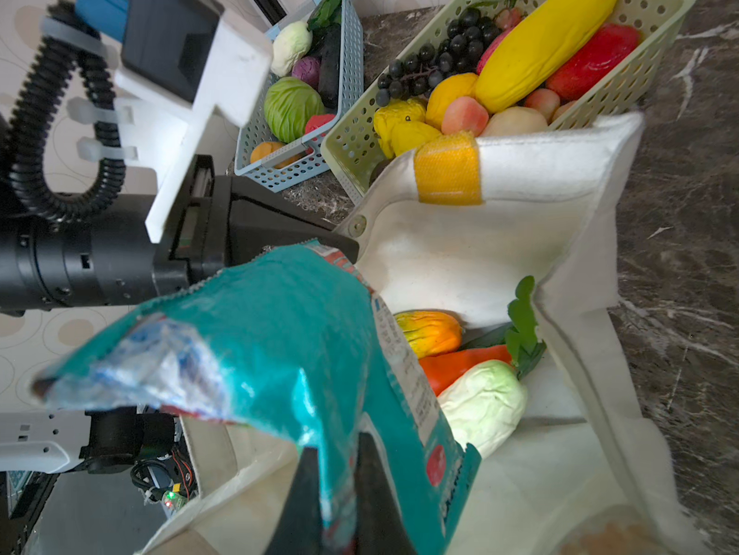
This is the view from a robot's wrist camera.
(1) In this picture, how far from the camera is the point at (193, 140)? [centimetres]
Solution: 11.4 centimetres, roughly.
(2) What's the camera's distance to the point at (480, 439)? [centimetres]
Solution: Close to 23.6 centimetres.
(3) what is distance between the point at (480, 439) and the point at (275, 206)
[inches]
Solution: Close to 8.2 inches.
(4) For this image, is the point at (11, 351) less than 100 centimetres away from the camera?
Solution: Yes.
